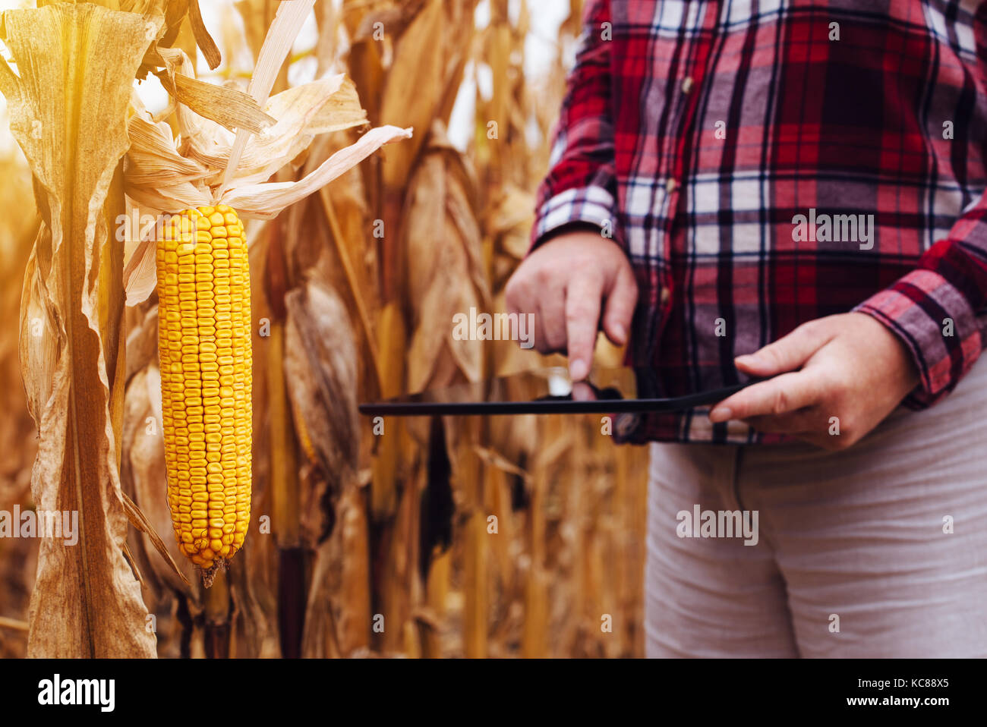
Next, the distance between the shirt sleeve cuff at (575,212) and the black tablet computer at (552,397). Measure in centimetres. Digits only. 23.9
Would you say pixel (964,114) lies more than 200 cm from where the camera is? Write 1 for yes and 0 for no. 0
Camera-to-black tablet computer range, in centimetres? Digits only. 62.5
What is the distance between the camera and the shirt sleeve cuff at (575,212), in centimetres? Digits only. 81.7
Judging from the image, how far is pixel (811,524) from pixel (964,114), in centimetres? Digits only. 31.2
